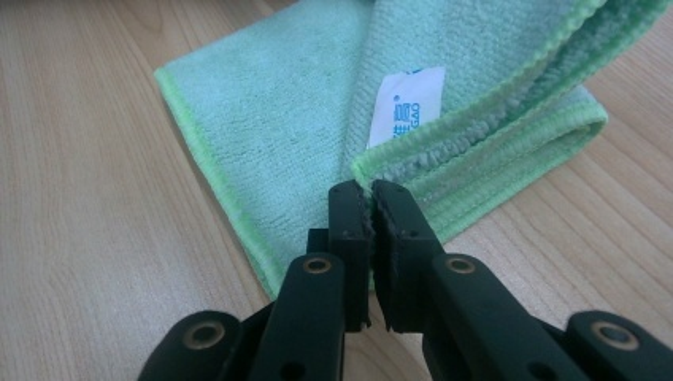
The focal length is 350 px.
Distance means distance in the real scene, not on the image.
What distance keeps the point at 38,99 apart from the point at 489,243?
0.21m

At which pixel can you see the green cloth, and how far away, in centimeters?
[303, 119], 12.6 centimeters

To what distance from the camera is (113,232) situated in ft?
0.42

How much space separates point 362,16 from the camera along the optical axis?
155mm

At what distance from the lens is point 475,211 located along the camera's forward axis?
10.2 cm

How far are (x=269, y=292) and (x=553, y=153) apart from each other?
0.10 meters

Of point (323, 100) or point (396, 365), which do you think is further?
point (323, 100)

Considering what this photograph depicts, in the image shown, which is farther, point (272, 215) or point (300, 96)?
point (300, 96)

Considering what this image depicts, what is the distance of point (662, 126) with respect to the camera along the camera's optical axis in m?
0.12

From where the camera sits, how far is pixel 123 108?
0.509ft

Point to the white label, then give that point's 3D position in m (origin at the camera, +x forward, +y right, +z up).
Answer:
(408, 103), at (0.102, 0.021, 0.025)

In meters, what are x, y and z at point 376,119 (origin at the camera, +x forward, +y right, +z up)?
(0.103, 0.012, 0.021)

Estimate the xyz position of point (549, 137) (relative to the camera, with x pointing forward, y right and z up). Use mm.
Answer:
(97, 60, 15)

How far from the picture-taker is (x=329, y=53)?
5.87 inches

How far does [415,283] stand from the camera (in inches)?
2.83

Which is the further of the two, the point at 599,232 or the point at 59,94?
the point at 59,94

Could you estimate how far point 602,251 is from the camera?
0.11 m

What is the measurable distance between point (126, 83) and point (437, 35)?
141 millimetres
